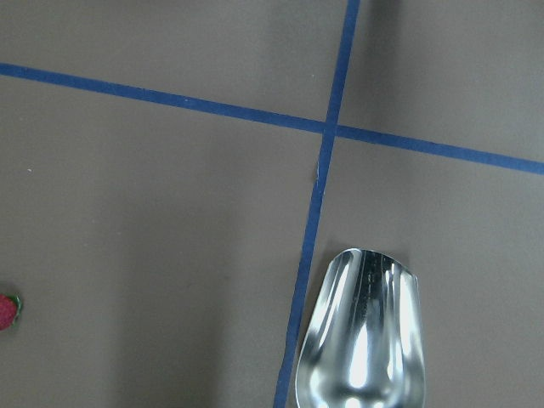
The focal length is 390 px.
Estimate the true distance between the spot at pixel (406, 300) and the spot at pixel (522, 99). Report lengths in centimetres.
20.2
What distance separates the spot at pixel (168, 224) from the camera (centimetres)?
33.5
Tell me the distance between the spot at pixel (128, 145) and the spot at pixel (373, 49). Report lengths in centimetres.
22.6
